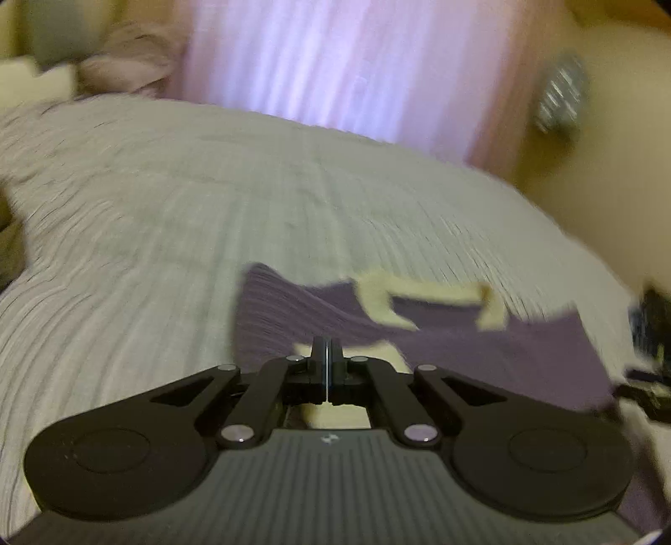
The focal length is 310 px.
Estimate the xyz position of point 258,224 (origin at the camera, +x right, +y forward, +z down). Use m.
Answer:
(-0.089, 0.372, -0.053)

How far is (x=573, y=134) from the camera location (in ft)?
4.701

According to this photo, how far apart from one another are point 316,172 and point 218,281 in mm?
391

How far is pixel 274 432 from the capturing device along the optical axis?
0.060 metres

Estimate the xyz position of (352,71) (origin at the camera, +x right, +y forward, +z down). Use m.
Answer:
(0.108, 1.390, -1.021)

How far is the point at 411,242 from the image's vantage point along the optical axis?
1.481 ft

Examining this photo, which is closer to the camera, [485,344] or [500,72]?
[485,344]

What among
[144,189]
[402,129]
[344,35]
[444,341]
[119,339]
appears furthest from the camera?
[402,129]

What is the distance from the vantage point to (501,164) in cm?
173.7

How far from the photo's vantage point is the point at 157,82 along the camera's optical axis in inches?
43.49

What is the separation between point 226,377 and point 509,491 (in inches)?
3.15

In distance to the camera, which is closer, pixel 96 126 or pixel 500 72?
pixel 96 126

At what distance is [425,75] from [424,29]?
10.92 inches

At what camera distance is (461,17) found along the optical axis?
47.84 inches

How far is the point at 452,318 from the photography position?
1.044 feet

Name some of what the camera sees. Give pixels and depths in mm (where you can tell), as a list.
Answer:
- cream cuff (336, 413)
- sweater (482, 344): 280 mm

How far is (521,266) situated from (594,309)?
211 mm

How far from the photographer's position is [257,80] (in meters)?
1.343
